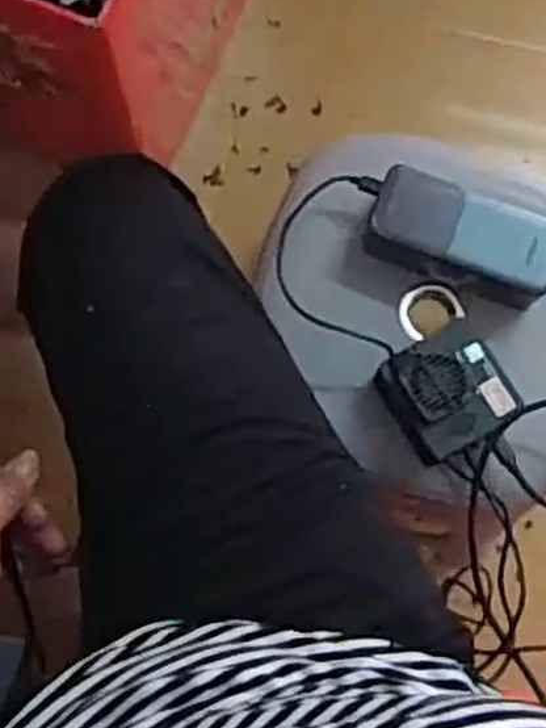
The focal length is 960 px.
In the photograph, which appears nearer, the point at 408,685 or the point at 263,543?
the point at 408,685

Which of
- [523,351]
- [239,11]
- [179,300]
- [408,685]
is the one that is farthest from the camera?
[239,11]

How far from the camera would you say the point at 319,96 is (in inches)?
42.70

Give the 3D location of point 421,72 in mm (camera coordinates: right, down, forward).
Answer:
(166, -323, 1096)

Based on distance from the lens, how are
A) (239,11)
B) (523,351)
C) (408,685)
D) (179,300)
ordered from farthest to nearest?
1. (239,11)
2. (523,351)
3. (179,300)
4. (408,685)

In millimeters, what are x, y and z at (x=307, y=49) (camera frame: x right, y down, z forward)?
(39, -350, 1101)

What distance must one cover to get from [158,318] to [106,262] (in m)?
0.05

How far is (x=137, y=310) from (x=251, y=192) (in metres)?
0.56

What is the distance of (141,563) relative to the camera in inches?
21.28

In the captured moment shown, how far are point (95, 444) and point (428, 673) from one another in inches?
9.01

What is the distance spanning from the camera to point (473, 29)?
1.10 m

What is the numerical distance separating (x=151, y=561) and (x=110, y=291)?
154mm

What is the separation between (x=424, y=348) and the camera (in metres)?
0.67

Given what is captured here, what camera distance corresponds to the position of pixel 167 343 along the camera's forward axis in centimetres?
53.8

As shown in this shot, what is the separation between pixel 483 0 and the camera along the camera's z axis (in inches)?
43.77

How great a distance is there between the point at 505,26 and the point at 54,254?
716 mm

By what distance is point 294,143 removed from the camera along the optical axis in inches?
42.22

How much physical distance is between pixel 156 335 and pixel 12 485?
13.3 cm

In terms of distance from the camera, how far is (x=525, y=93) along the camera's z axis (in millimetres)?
1083

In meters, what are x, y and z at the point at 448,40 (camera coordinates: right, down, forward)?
(0.195, -0.359, 1.097)

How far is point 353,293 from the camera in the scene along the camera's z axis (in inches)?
28.25

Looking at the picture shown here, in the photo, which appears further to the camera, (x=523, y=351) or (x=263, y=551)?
(x=523, y=351)

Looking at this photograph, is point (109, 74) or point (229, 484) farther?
point (109, 74)
